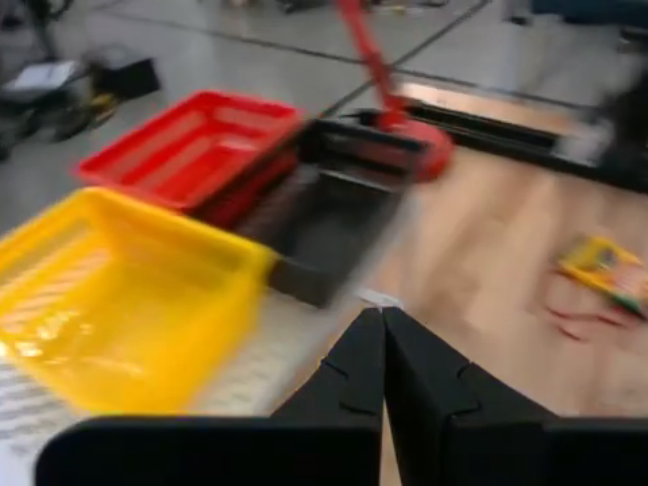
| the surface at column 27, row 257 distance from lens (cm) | 27.8 |
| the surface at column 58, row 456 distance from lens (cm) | 3.6 |
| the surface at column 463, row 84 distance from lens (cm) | 277.1 |
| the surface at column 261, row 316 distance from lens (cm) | 28.2 |
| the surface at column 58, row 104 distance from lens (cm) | 291.0 |
